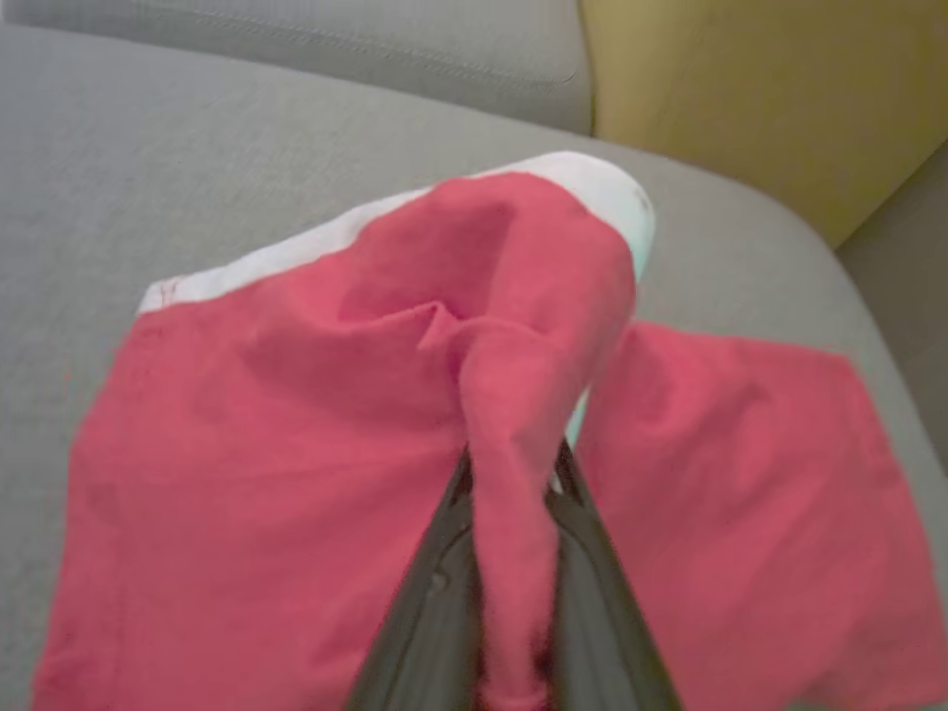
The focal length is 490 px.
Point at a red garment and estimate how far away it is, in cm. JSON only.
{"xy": [309, 381], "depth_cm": 13.3}
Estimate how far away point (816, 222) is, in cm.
51.4
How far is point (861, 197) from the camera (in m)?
0.489
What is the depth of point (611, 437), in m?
0.171
